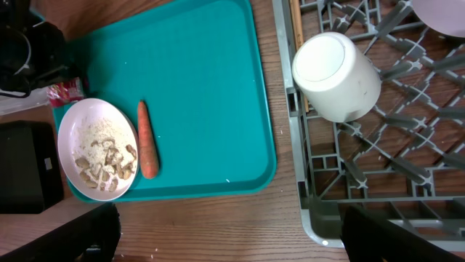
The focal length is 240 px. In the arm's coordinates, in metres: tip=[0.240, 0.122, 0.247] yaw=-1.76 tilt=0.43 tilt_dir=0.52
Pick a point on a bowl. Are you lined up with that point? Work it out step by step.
Bowl: at (94, 124)
Where the gripper would land: (282, 136)
Gap right in the image ≈ -0.335 m
Gap up in the image ≈ 0.007 m
Image right, in the arm's axes = (cos(yaw), sin(yaw)) = (cos(-1.76), sin(-1.76)) = (-0.188, -0.982)
Image up, in the arm's axes = (-sin(yaw), cos(yaw)) = (0.982, -0.188)
Move = gap right * image right + gap up * image up = -0.335 * (-0.188, -0.982) + 0.007 * (0.982, -0.188) = (0.070, 0.328) m
Goal = tip + move = (0.240, 0.122) + (0.070, 0.328) = (0.310, 0.450) m
Length of the move = sqrt(0.070^2 + 0.328^2) = 0.335 m
Lined up (within 0.02 m)? 0.335 >= 0.02, so no
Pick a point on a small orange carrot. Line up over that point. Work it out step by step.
Small orange carrot: at (147, 153)
Where the gripper would land: (282, 136)
Gap right in the image ≈ -0.211 m
Gap up in the image ≈ -0.036 m
Image right, in the arm's axes = (cos(yaw), sin(yaw)) = (cos(-1.76), sin(-1.76)) = (-0.188, -0.982)
Image up, in the arm's axes = (-sin(yaw), cos(yaw)) = (0.982, -0.188)
Move = gap right * image right + gap up * image up = -0.211 * (-0.188, -0.982) + (-0.036) * (0.982, -0.188) = (0.004, 0.214) m
Goal = tip + move = (0.240, 0.122) + (0.004, 0.214) = (0.244, 0.336) m
Length of the move = sqrt(0.004^2 + 0.214^2) = 0.214 m
Already lined up (within 0.02 m)? 0.214 >= 0.02, so no
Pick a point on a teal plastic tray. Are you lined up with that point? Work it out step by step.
Teal plastic tray: at (173, 57)
Where the gripper would land: (282, 136)
Gap right in the image ≈ -0.174 m
Gap up in the image ≈ 0.118 m
Image right, in the arm's axes = (cos(yaw), sin(yaw)) = (cos(-1.76), sin(-1.76)) = (-0.188, -0.982)
Image up, in the arm's axes = (-sin(yaw), cos(yaw)) = (0.982, -0.188)
Move = gap right * image right + gap up * image up = -0.174 * (-0.188, -0.982) + 0.118 * (0.982, -0.188) = (0.149, 0.149) m
Goal = tip + move = (0.240, 0.122) + (0.149, 0.149) = (0.389, 0.271) m
Length of the move = sqrt(0.149^2 + 0.149^2) = 0.211 m
Lined up (within 0.02 m)? 0.211 >= 0.02, so no
